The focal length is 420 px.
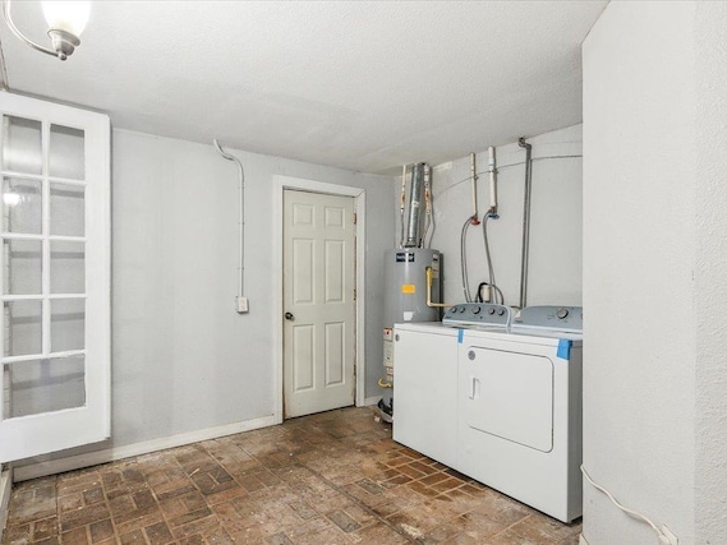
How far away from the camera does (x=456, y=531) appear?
2.06 metres

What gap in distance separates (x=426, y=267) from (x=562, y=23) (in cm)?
221

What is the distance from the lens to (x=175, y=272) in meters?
3.22

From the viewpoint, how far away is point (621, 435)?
1510 millimetres

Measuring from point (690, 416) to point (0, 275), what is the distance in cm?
313

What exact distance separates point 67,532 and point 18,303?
1.30 meters

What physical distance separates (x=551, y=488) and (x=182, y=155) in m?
3.30

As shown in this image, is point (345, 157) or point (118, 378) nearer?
point (118, 378)

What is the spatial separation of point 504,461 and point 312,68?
239 centimetres

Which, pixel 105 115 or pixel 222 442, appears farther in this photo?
pixel 222 442

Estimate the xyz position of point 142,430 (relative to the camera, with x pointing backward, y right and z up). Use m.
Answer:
(-3.05, -1.59, -1.14)

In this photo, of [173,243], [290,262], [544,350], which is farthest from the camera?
[290,262]

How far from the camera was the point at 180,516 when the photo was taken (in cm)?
223

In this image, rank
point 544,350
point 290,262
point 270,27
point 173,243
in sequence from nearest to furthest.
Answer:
point 270,27, point 544,350, point 173,243, point 290,262

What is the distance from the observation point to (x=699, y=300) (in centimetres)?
111

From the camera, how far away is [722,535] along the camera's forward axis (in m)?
1.07

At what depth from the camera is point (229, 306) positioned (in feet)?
11.3

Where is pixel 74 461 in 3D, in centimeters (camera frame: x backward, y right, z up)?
(-278, -189, -124)

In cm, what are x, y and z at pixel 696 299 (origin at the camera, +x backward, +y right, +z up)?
(-112, 91, -7)

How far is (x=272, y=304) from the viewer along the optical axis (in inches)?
144

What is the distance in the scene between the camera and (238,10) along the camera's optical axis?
5.47ft

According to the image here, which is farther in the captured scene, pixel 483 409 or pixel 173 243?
pixel 173 243

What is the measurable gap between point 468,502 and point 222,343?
2.16 meters
